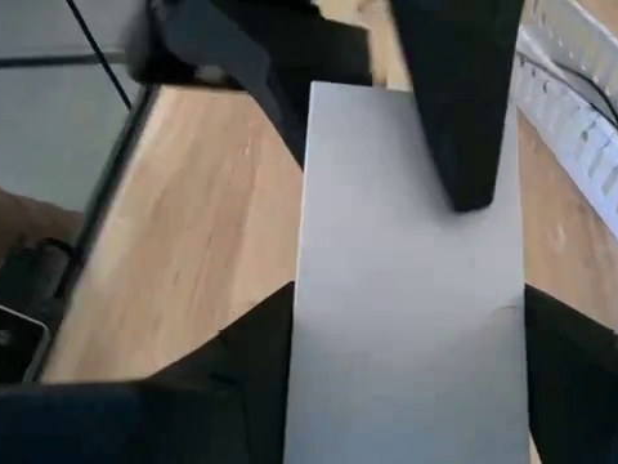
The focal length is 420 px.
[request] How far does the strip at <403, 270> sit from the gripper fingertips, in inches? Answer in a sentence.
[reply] The distance from the fingertips to the strip at <403, 270> is 1.0in.
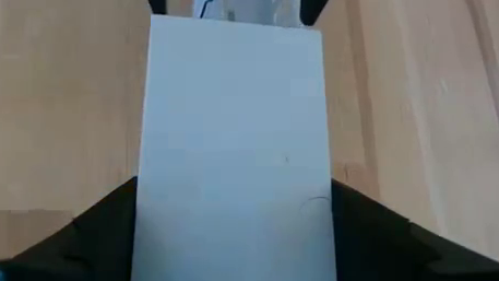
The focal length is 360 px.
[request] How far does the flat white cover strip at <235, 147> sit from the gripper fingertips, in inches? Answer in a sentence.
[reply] The distance from the fingertips to the flat white cover strip at <235, 147> is 1.0in.
